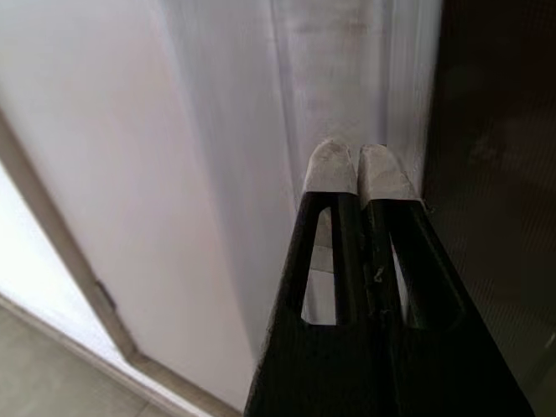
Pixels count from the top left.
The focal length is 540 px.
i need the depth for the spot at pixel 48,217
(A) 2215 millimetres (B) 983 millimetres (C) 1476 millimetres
(B) 983 millimetres
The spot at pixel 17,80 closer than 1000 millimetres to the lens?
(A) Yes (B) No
(A) Yes
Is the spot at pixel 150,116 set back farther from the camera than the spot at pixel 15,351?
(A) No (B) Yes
(A) No
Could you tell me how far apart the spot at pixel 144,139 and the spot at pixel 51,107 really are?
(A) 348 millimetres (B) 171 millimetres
(B) 171 millimetres
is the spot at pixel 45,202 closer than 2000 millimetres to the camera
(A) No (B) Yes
(B) Yes
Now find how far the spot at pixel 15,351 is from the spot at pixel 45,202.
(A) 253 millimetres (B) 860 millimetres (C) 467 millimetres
(B) 860 millimetres
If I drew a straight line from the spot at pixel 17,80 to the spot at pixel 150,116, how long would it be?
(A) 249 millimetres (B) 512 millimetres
(A) 249 millimetres
